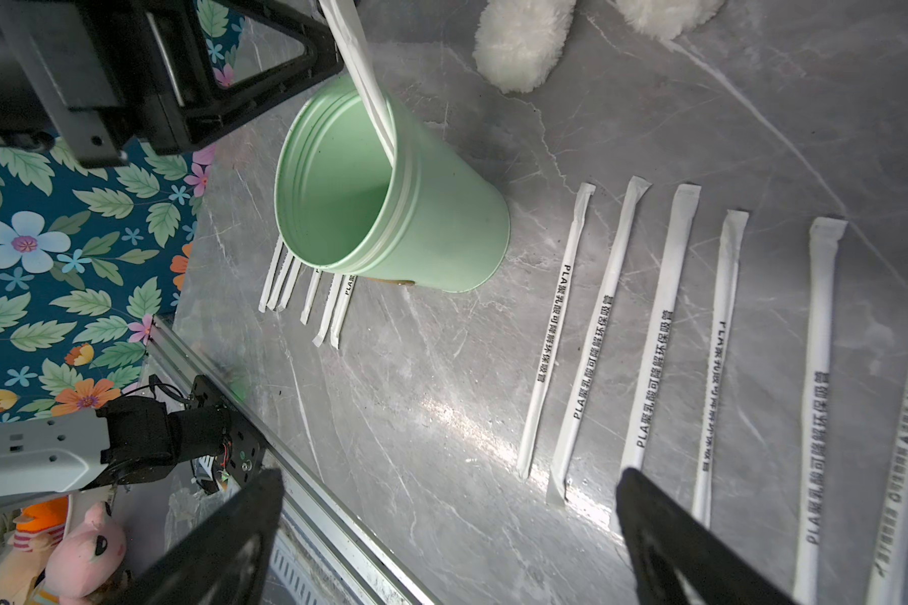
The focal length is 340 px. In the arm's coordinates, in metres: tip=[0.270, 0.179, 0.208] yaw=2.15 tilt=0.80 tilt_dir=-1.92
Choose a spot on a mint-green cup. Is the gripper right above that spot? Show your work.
Mint-green cup: at (415, 221)
Where the gripper would land: (572, 401)
Gap right in the image ≈ -0.054 m
Gap up in the image ≈ 0.101 m
Image right, in the arm's axes = (cos(yaw), sin(yaw)) = (cos(2.15), sin(2.15)) = (-0.547, 0.837)
Image up, in the arm's axes = (-sin(yaw), cos(yaw)) = (-0.837, -0.547)
Move = gap right × image right + gap up × image up = -0.054 × (-0.547, 0.837) + 0.101 × (-0.837, -0.547) = (-0.055, -0.100) m
Target = tip + move = (0.270, 0.179) + (-0.055, -0.100) = (0.215, 0.079) m
Distance to move = √((-0.055)² + (-0.100)²) = 0.114 m
Lined up (within 0.02 m)? 0.114 ≥ 0.02, so no
